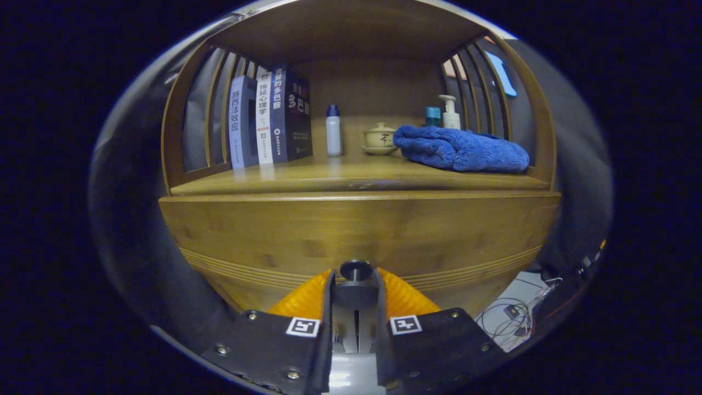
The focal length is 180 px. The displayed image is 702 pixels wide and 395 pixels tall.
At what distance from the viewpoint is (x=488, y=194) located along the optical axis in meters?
0.136

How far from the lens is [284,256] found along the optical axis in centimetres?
15.4

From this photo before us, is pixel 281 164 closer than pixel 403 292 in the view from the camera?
No

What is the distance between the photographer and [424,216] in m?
0.138

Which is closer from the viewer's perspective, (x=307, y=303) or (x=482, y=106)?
(x=307, y=303)

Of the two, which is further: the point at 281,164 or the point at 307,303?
the point at 281,164

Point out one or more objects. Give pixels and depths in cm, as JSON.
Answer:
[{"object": "worktop", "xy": [351, 178], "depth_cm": 14.6}, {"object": "wooden drawer", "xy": [356, 230], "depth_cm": 14.2}]

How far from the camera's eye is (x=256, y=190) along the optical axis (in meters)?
0.153

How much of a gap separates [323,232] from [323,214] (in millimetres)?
17

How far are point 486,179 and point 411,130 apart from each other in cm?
14.9

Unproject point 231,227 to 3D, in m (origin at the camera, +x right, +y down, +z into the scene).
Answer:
(-0.121, 0.026, 0.144)

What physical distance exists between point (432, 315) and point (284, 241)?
0.132m

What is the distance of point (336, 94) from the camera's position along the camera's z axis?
0.403 metres

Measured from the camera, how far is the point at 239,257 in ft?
0.507

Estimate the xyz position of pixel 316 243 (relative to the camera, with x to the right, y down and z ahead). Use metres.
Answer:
(-0.032, 0.038, 0.147)

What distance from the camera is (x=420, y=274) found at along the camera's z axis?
0.529ft

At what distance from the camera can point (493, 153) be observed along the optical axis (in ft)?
0.489

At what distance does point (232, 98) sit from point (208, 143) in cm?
12.8
